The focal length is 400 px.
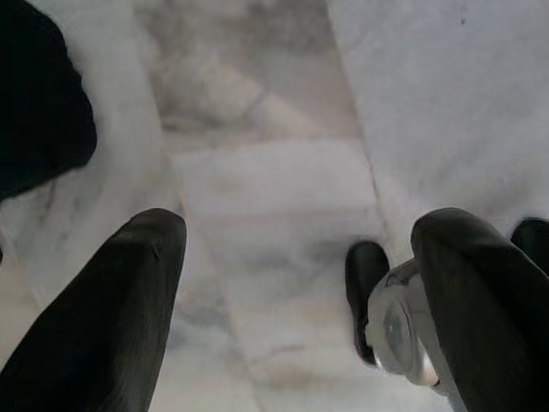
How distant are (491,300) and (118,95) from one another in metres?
0.687

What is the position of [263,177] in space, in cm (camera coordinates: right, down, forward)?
(-1.8, -4.5, 64.4)

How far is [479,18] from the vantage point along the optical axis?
61.3 cm

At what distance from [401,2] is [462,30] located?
0.340 feet

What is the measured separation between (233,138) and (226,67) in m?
0.114

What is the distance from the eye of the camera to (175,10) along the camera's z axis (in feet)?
2.105

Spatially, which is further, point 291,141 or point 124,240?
point 291,141

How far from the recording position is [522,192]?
62.4cm

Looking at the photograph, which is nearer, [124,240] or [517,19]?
[124,240]

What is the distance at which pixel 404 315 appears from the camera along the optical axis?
33.2cm

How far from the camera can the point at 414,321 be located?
31.7 cm

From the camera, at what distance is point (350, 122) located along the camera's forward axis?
63.1 cm

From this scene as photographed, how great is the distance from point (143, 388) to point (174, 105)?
2.048 ft

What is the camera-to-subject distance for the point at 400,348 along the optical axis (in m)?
0.345

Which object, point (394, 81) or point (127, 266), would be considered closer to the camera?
point (127, 266)

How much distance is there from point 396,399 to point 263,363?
225mm

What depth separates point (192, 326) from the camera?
66.8cm

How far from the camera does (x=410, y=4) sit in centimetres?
61.7

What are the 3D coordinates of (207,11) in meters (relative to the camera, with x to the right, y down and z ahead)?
(-0.108, -0.313, 0.638)

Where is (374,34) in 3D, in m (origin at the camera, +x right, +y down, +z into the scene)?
(0.157, -0.269, 0.622)

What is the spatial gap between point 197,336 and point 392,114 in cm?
47.9
